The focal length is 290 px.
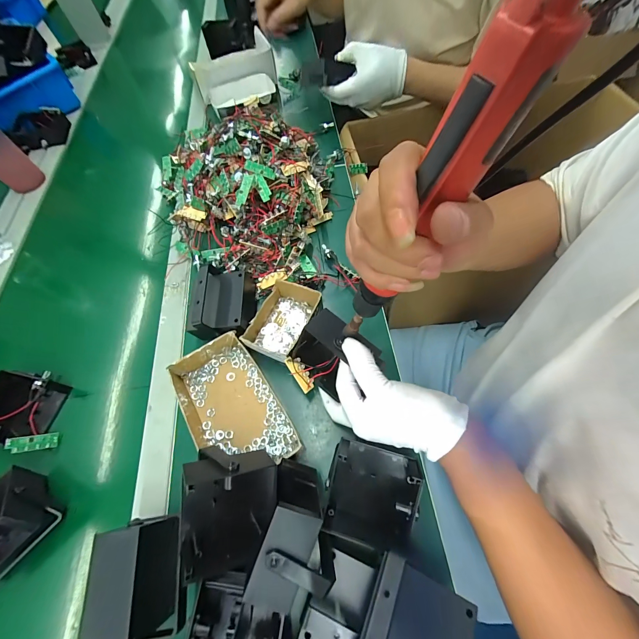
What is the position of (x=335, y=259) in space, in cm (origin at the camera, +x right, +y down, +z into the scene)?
(2.5, -9.6, 46.9)

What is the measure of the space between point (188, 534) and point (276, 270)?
32.8 cm

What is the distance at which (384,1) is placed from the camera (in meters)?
0.576

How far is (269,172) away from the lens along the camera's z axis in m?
0.463

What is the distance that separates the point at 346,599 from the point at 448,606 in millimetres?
92

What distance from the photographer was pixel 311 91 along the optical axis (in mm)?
597

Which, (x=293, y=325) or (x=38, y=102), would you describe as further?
(x=38, y=102)

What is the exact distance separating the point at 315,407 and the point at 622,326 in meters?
0.299

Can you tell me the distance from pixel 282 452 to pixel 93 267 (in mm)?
846

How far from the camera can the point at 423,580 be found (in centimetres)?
24.5

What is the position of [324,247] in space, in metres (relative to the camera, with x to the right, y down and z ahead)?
(0.008, -0.117, 0.480)

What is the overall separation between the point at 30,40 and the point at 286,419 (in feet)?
3.258

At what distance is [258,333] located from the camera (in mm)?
428

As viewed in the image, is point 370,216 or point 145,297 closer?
point 370,216

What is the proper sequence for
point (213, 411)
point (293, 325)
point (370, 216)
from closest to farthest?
point (370, 216), point (213, 411), point (293, 325)

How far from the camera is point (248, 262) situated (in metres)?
0.463

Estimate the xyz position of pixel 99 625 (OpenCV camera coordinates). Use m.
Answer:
(-0.176, 0.245, 0.235)

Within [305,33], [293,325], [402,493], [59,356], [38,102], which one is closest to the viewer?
[402,493]

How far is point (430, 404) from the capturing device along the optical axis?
25.7 centimetres

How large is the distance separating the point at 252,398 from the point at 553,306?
1.149ft

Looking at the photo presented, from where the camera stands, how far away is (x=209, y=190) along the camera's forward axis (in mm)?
501

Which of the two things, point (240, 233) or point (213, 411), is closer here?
point (213, 411)

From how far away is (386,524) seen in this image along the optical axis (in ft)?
1.008
